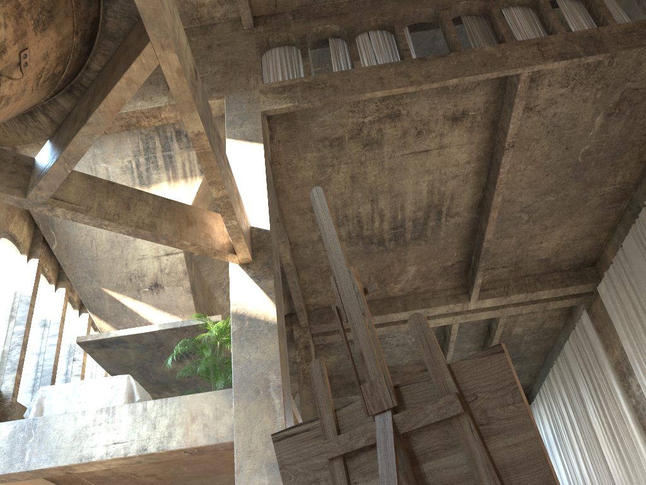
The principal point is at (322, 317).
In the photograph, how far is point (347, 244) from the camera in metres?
13.4

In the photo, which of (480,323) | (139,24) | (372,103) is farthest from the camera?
(480,323)

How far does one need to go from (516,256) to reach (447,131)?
5136 millimetres

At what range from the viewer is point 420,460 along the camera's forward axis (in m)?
1.30

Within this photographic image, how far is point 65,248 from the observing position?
402 inches

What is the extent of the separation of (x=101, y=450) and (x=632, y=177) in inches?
481

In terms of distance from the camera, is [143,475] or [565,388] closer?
[143,475]

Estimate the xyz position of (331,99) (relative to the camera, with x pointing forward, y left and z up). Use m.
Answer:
(9.20, -0.14, 3.61)

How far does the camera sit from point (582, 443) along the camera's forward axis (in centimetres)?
1777

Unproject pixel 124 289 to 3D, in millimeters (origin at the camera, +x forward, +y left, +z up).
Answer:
(10264, 3673, 518)

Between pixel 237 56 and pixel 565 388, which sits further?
pixel 565 388

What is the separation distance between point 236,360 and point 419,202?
23.4 feet

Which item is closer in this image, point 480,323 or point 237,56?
point 237,56

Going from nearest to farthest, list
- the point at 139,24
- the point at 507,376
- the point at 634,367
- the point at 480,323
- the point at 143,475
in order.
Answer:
the point at 507,376 < the point at 139,24 < the point at 143,475 < the point at 634,367 < the point at 480,323

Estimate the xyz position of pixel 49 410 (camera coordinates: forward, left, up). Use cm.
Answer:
(801, 395, -134)

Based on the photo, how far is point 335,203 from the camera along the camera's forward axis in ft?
39.9

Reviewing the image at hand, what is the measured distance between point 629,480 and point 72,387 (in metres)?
14.1

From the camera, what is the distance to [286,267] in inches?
514

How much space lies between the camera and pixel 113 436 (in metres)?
7.00

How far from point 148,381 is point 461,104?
818 cm

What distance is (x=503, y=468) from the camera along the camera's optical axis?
119cm

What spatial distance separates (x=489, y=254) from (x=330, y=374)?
753cm

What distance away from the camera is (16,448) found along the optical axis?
278 inches
